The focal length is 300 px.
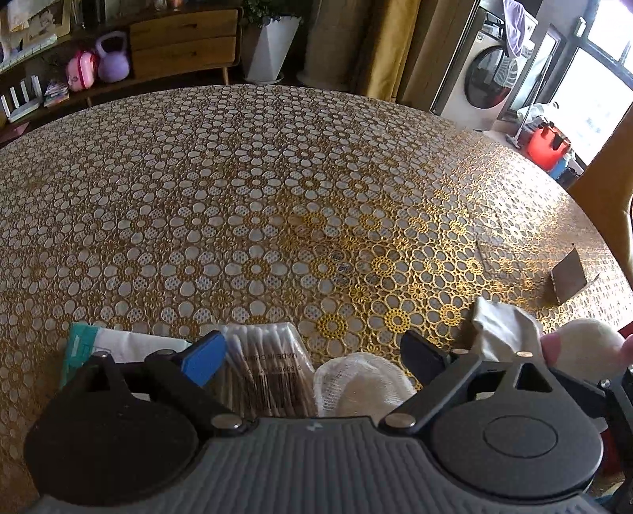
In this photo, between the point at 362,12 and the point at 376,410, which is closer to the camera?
the point at 376,410

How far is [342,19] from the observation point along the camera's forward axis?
3.390ft

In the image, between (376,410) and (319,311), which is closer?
(376,410)

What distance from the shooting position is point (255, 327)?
154 mm

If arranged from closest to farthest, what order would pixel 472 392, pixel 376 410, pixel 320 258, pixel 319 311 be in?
pixel 472 392 → pixel 376 410 → pixel 319 311 → pixel 320 258

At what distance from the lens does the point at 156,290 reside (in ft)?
0.589

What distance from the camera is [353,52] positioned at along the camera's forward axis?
3.847 ft

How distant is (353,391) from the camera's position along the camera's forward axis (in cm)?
14.5

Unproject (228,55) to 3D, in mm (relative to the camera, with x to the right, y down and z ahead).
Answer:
(-390, -949, 1075)

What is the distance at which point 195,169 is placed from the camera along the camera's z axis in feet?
0.814

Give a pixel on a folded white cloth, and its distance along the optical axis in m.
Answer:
[499,328], 0.194 m

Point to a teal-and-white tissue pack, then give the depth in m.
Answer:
(107, 344), 0.132 m

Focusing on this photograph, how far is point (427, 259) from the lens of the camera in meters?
0.234

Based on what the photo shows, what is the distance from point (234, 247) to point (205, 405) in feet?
0.511

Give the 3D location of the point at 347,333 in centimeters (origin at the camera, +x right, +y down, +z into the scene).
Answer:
(2.2, 4.6, 18.7)

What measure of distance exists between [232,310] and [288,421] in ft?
0.438

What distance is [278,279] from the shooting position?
201mm

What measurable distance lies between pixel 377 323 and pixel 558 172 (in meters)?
2.245

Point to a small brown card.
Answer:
[568,277]

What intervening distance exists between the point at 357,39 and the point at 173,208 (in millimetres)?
1387
